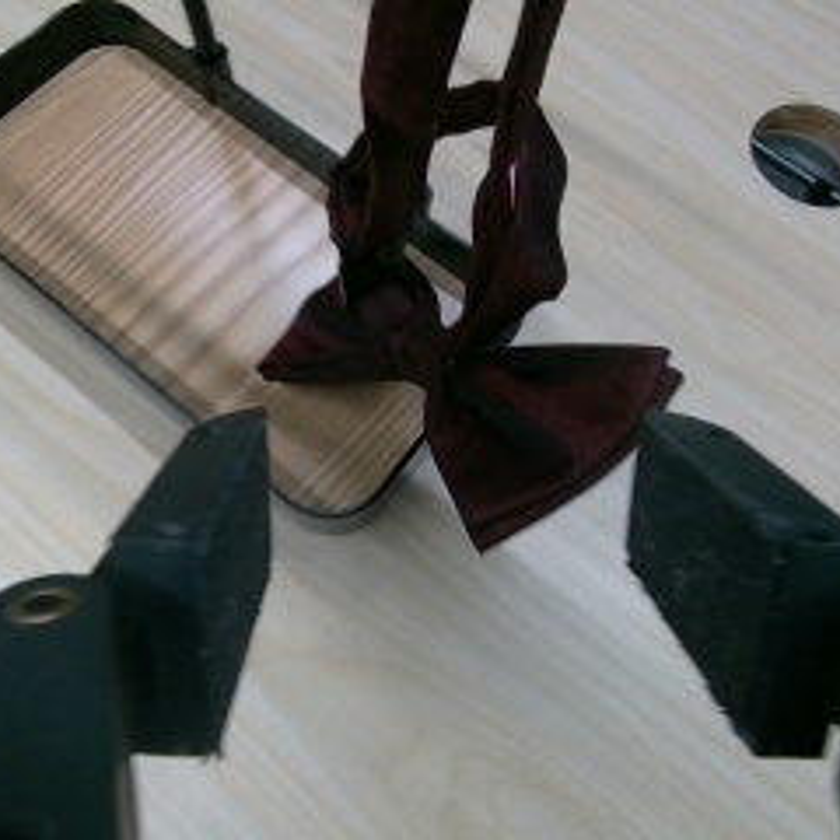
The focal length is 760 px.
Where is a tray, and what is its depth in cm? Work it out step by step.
Location: (106, 162)
Edges: (113, 350), (298, 132)
Apparent size = √((298 − 113)² + (350 − 132)²) = 286 px
Real size ≈ 9.9 cm
Distance from the camera = focal length × real size / apparent size = 760 × 9.9 / 286 = 26.3 cm
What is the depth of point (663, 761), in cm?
21.5
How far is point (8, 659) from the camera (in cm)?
6.0
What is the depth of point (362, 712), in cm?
21.8
